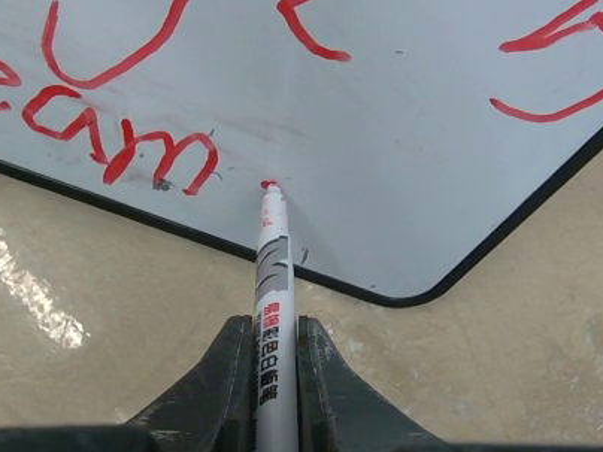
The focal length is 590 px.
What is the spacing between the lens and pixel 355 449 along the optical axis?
0.227 ft

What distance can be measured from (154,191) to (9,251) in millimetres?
58

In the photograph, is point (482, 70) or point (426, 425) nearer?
point (482, 70)

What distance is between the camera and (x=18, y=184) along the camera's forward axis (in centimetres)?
21.2

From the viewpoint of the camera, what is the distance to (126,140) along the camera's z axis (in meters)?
0.198

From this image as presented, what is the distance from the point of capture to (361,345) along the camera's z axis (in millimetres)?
240

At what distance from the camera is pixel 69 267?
0.216 meters

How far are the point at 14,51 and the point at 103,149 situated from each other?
4.1 centimetres

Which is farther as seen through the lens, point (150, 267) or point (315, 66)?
point (150, 267)

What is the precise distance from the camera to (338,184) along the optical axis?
211 mm

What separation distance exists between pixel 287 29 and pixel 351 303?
0.113m

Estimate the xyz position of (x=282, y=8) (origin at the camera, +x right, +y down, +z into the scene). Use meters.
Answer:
(-0.005, -0.062, 0.170)

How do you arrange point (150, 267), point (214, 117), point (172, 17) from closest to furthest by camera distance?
point (172, 17), point (214, 117), point (150, 267)

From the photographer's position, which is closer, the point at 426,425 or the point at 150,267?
the point at 150,267

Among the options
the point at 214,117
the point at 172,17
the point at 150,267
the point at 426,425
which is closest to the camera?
the point at 172,17

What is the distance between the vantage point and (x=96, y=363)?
219 mm

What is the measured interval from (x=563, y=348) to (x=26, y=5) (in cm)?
24.4

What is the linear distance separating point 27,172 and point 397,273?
14.5 cm

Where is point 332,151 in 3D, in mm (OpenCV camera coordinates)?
(10, -25, 202)

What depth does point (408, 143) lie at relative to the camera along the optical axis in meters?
0.200

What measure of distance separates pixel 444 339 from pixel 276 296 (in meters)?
0.127

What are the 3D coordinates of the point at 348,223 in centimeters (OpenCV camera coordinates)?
(1.7, -0.1, 22.2)

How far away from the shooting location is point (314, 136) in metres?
0.198
